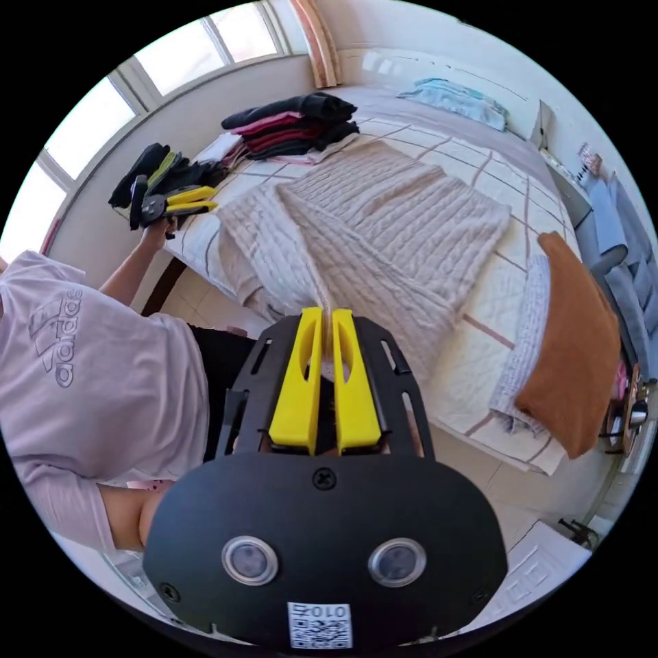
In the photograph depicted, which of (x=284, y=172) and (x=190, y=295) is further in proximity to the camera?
(x=190, y=295)

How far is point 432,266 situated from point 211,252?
560 millimetres

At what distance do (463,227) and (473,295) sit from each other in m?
0.165

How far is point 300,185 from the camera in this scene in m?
0.423

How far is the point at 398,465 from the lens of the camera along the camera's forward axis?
4.7 cm

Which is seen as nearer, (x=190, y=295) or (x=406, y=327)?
(x=406, y=327)

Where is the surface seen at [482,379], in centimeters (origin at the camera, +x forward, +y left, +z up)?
(26.0, -25.9, -7.4)

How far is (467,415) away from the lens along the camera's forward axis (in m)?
0.272

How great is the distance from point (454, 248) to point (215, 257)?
1.924ft

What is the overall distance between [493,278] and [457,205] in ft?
0.668

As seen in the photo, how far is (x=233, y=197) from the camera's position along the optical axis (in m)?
0.495

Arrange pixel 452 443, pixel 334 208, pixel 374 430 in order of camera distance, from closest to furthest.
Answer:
pixel 374 430 < pixel 334 208 < pixel 452 443

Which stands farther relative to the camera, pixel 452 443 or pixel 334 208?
pixel 452 443

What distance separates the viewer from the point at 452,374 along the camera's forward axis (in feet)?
0.916

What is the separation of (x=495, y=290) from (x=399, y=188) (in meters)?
0.312

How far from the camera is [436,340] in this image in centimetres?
26.1

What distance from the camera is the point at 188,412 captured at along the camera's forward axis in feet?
1.025

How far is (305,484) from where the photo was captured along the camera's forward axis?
1.70 inches

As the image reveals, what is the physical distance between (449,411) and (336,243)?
1.232ft

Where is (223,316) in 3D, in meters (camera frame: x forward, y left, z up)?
(1.158, 0.703, 0.128)

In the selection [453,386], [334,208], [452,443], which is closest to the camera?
[453,386]

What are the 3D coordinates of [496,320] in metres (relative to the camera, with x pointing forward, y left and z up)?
(0.274, -0.309, 0.028)

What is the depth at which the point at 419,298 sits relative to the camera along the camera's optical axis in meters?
0.277
